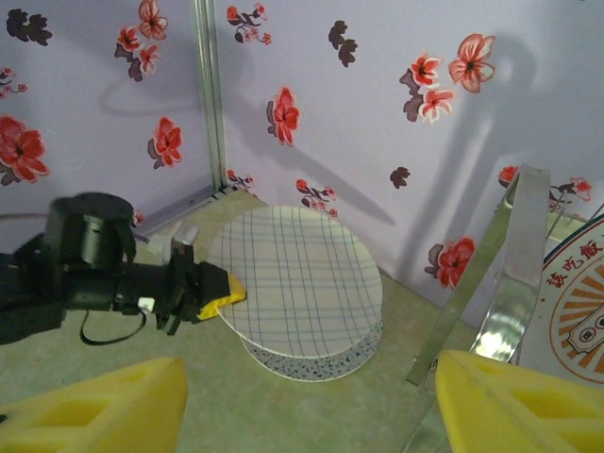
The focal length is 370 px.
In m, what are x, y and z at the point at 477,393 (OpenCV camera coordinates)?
(0.034, 0.033, 0.073)

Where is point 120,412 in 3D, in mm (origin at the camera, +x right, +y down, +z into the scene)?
(-33, 33, 64)

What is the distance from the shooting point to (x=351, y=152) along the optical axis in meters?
0.663

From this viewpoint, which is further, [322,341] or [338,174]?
[338,174]

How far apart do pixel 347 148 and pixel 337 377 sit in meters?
0.386

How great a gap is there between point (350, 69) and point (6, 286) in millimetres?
527

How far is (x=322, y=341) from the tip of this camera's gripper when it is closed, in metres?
0.372

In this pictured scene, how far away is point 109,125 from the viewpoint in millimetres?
694

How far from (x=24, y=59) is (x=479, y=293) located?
0.814m

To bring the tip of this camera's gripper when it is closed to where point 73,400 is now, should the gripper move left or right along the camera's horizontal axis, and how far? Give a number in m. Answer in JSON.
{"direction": "left", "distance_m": 0.047}

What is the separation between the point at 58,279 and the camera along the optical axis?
0.341 m

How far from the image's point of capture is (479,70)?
0.469 metres

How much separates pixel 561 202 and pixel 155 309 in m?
0.522

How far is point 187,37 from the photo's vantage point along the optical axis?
2.389 ft

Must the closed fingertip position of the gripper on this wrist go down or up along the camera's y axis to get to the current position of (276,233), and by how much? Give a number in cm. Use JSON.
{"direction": "up", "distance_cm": 2.7}

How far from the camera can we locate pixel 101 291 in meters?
0.377

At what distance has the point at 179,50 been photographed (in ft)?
2.393

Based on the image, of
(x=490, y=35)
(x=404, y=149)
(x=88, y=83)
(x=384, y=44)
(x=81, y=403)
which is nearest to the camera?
(x=81, y=403)

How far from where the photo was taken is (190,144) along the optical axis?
0.858 metres

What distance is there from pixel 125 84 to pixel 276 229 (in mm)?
416

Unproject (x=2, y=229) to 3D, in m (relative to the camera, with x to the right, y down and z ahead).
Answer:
(-0.528, 0.005, 0.635)

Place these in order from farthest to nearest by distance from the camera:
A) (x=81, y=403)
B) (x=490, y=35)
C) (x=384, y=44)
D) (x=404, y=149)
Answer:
(x=404, y=149), (x=384, y=44), (x=490, y=35), (x=81, y=403)

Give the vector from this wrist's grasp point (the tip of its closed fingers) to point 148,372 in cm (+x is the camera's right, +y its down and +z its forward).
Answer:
(-3.6, -0.4, -1.2)

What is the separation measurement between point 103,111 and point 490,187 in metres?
0.677

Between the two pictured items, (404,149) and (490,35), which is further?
(404,149)

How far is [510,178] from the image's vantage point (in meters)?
0.506

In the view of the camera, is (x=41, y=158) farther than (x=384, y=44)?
Yes
